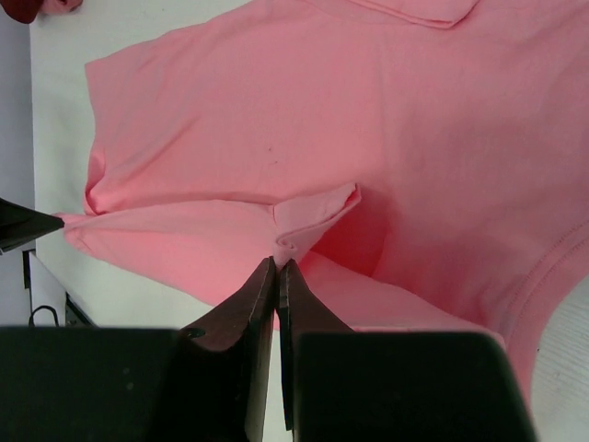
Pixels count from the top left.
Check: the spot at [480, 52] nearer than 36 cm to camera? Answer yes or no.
Yes.
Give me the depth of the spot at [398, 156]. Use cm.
25.8 cm from the camera.
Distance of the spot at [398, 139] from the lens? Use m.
Roughly 0.257 m.
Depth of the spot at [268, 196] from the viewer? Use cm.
Roughly 34.0 cm from the viewpoint.
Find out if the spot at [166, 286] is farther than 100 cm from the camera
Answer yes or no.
No.
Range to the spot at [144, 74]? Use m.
About 0.440 m from the camera.
